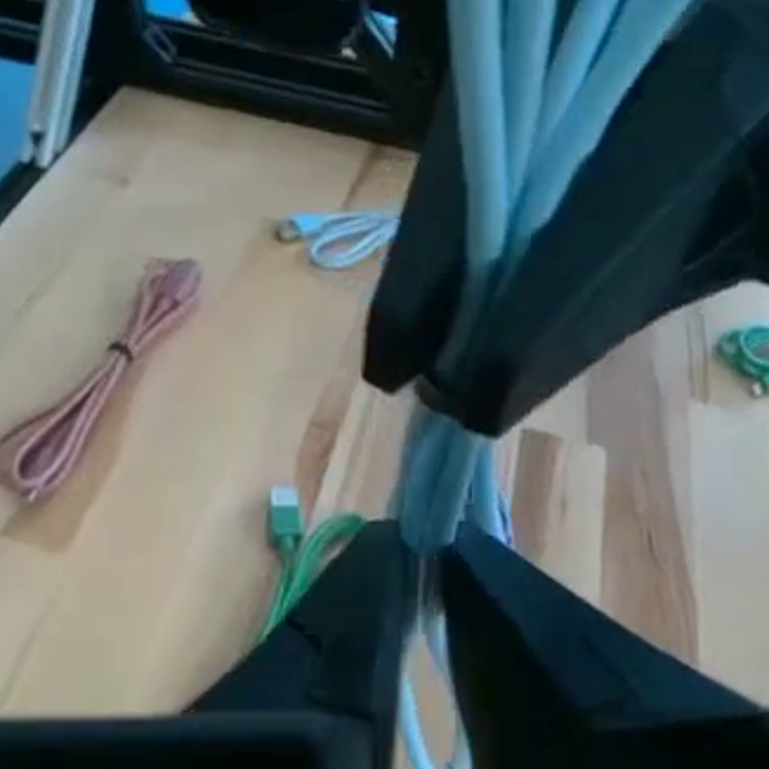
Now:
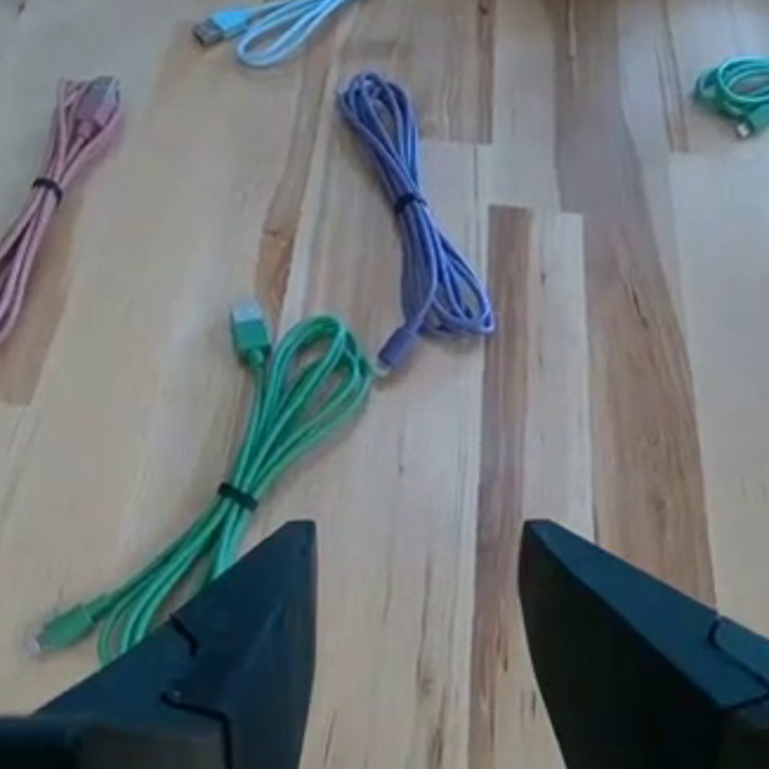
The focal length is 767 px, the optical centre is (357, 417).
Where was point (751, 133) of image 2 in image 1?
[764, 393]
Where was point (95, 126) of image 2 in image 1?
[174, 301]
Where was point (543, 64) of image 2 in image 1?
hidden
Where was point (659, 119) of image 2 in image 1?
[683, 368]
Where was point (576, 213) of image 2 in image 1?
[600, 446]
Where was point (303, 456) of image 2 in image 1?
hidden
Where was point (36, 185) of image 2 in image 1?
[111, 348]
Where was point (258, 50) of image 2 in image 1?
[330, 254]
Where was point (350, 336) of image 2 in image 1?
hidden
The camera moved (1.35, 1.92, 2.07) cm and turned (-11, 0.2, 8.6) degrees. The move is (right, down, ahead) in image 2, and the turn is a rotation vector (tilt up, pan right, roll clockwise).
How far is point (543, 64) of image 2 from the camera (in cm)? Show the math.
Match in image 1: hidden, so can't triangulate
Depth ~ 41.2 cm
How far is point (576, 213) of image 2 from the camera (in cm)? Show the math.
Match in image 1: (600, 446)
Lens distortion: small
Without the rotation = (600, 446) rotated by (11, -0.2, -8.6) degrees = (591, 261)
Parallax in y = 261 - 213 = 48 px
Pixels from centre = 261 - 417 = -156 px
Depth = (focal length * move down - pixels from centre * move ahead) / parallax = (767 * 1.92 - (-156) * 2.07) / 48 = (1472.64 - (-322.92)) / 48 = 1795.56 / 48 = 37.4 cm
